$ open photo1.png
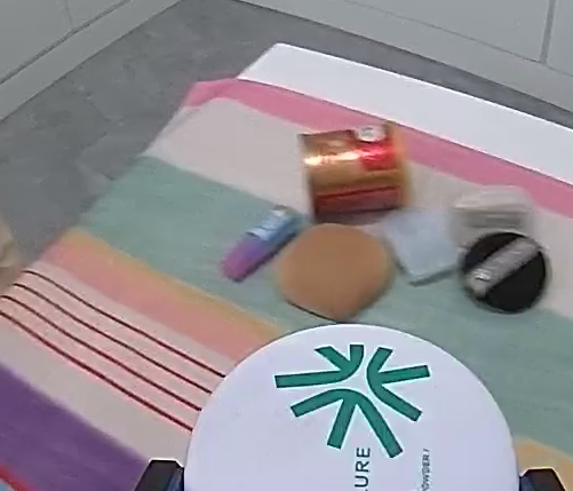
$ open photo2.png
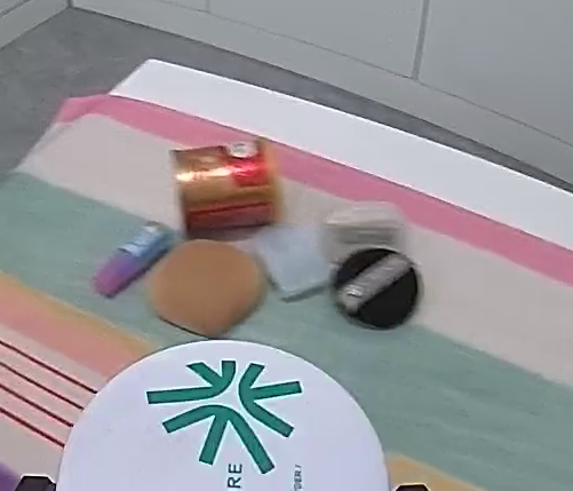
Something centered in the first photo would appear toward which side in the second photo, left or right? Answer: left
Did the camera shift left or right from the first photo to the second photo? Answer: right
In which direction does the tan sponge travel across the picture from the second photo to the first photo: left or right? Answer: right
